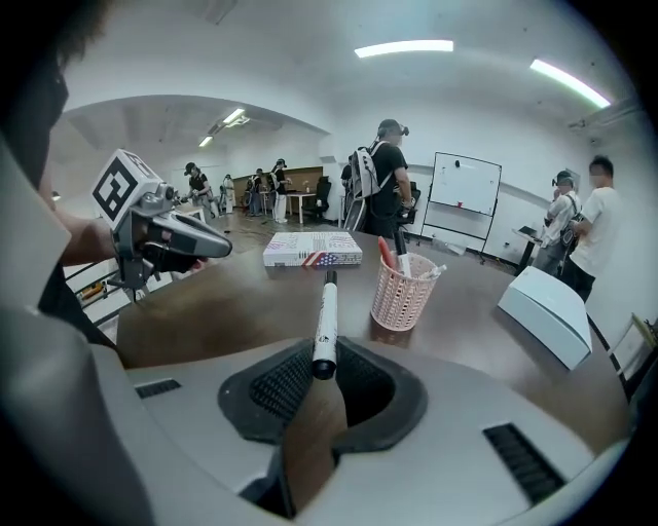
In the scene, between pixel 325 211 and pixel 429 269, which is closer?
pixel 429 269

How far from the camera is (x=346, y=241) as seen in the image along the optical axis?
1.499ft

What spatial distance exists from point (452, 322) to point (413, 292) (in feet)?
0.456

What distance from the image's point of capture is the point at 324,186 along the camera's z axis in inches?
137.56

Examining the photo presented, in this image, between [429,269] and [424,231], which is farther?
[424,231]

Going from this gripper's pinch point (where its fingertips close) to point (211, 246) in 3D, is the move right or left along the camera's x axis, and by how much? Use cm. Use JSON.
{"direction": "left", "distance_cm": 13.8}

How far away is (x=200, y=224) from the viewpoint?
0.645ft

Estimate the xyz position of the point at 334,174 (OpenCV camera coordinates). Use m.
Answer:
(0.183, -2.069, 3.402)

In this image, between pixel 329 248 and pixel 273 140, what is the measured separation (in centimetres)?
521.8

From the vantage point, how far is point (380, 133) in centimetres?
119.7

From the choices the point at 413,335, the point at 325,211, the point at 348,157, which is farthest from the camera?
the point at 325,211

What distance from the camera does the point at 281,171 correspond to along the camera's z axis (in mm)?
3564

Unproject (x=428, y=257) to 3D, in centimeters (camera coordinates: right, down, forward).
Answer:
(33.6, -1.3, 46.3)

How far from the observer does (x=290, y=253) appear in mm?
380

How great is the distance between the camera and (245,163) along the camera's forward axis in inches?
187.85

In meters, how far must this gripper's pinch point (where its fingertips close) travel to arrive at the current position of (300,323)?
0.140

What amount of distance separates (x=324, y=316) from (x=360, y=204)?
1.496 metres

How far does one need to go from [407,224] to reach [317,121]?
2.789 meters

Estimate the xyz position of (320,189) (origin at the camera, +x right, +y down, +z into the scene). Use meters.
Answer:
(-0.161, -1.738, 3.562)

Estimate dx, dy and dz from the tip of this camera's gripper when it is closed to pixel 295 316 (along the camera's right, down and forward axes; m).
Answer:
(-0.045, 0.039, 0.139)

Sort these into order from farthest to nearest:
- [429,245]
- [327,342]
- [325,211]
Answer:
[325,211] > [429,245] > [327,342]

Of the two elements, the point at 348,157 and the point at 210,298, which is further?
the point at 348,157

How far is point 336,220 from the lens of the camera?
381.6 centimetres

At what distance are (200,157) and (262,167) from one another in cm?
244.6

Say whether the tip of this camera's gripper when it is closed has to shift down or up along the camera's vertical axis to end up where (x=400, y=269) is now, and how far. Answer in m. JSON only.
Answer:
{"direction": "up", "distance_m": 0.040}

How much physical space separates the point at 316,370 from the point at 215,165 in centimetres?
709.7

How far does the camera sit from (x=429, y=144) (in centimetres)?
211.8
